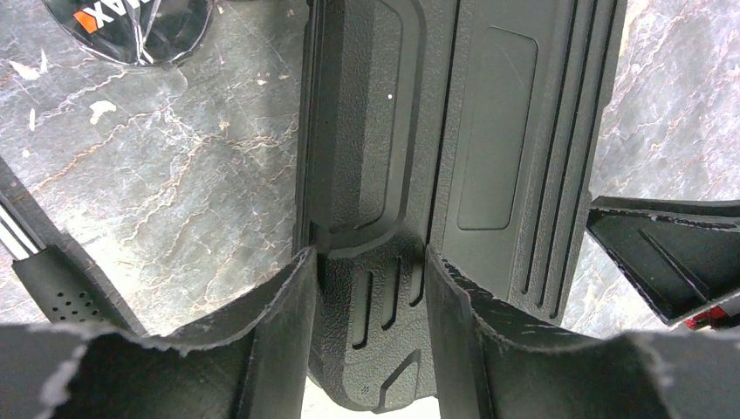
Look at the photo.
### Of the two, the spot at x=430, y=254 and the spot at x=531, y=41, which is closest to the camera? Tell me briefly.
Going with the spot at x=430, y=254.

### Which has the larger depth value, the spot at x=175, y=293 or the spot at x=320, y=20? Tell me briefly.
The farther one is the spot at x=175, y=293.

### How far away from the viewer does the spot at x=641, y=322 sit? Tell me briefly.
The spot at x=641, y=322 sits about 35.7 centimeters away.

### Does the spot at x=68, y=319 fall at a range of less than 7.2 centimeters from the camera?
No.

